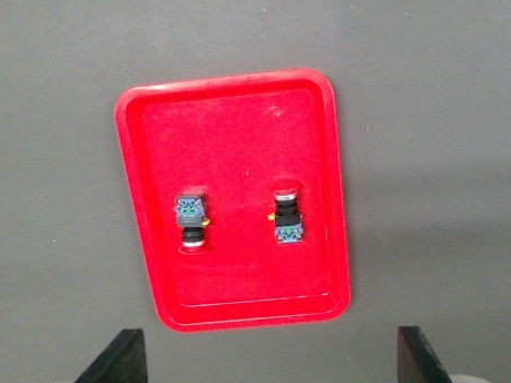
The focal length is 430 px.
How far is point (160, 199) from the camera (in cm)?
57.4
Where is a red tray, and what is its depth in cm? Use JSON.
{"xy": [228, 138], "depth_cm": 55.1}
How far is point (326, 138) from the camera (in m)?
0.534
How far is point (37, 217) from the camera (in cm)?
58.3
